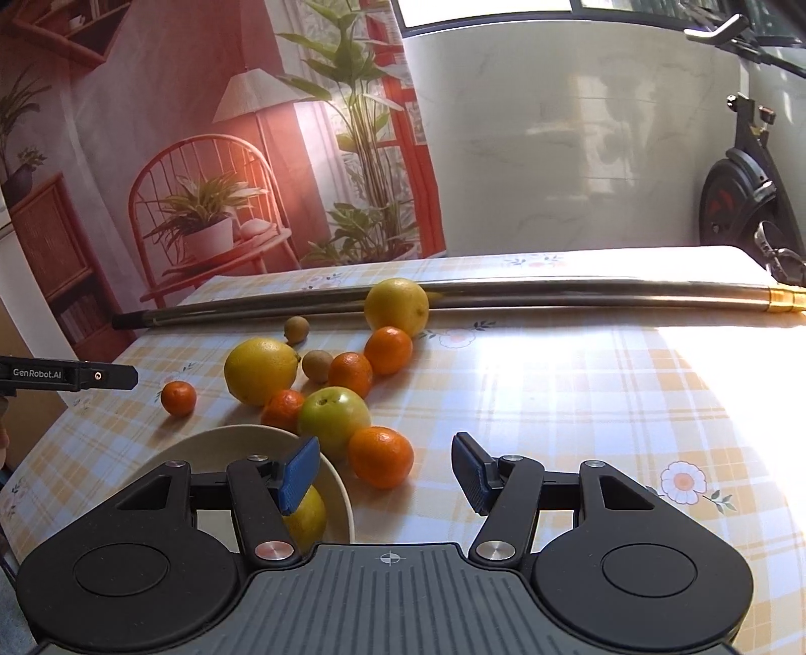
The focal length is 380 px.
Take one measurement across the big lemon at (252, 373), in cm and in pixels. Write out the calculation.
Actual span ≈ 6.3 cm
Opposite edges: (228, 390), (291, 347)
Apparent span = √((291 - 228)² + (390 - 347)²) = 76 px
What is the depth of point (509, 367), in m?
0.277
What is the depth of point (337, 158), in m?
0.963
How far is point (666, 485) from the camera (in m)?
0.158
